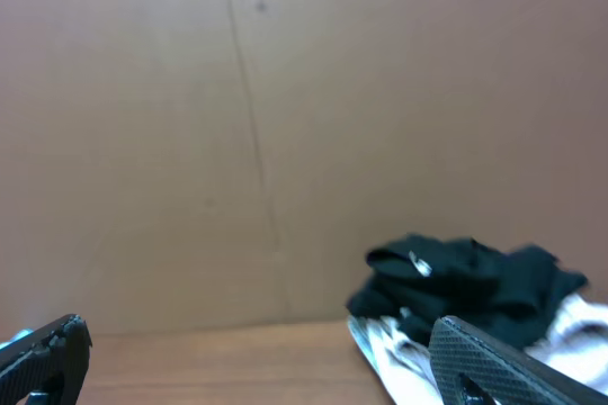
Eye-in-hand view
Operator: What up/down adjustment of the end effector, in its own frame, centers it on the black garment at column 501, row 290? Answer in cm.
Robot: 18.0 down
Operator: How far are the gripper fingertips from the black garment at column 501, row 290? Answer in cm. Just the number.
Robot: 40.1
